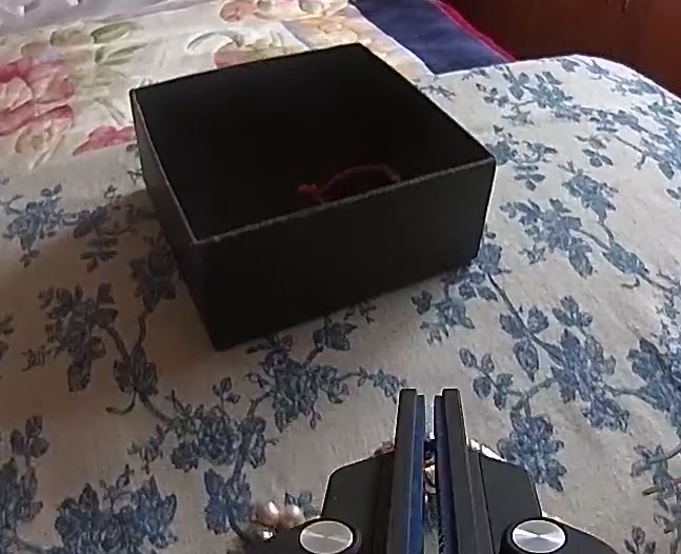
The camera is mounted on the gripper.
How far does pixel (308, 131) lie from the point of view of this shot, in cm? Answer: 34
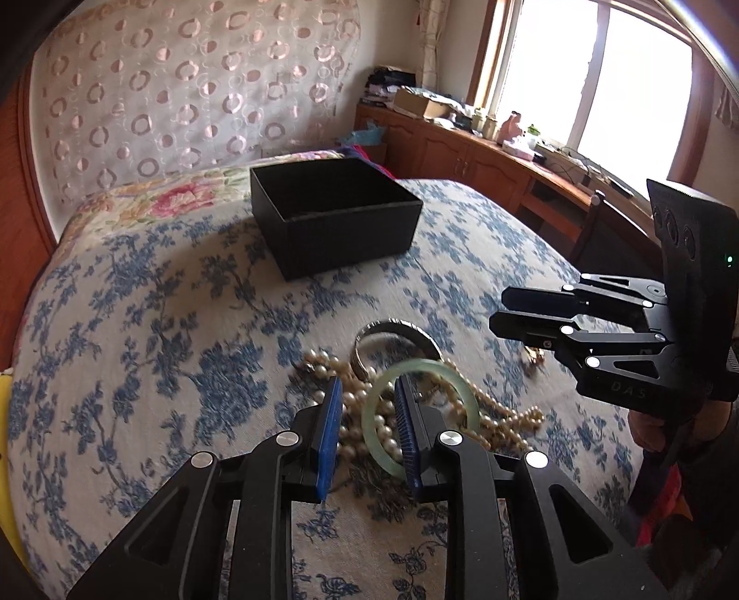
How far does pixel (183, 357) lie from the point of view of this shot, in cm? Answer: 16
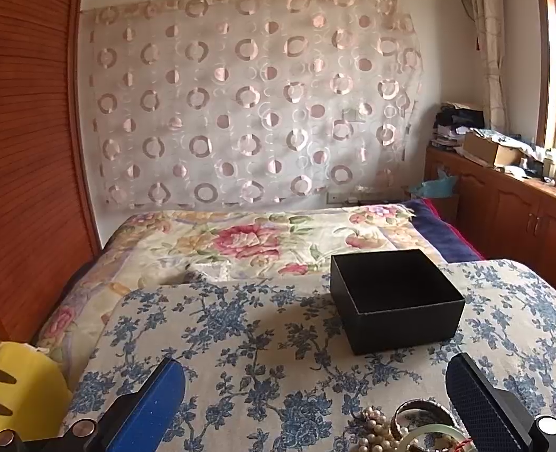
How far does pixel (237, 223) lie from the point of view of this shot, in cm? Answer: 143
